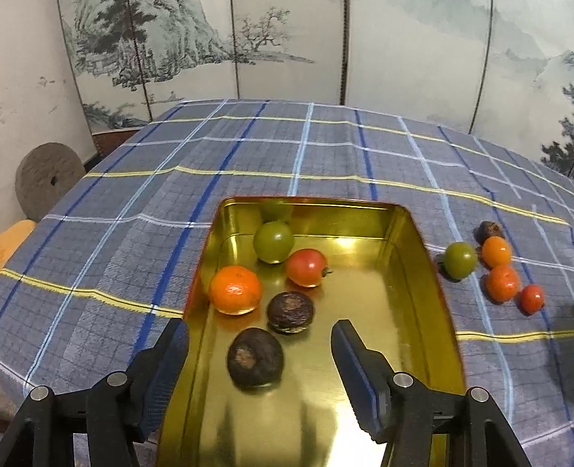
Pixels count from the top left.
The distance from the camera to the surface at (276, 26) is 0.830 m.
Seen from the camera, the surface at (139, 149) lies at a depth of 0.439 m.
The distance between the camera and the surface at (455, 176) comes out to 0.398 m.
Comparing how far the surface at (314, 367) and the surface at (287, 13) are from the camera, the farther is the surface at (287, 13).
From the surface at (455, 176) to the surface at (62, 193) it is 1.671 m.
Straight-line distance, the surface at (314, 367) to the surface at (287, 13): 1.058 m.
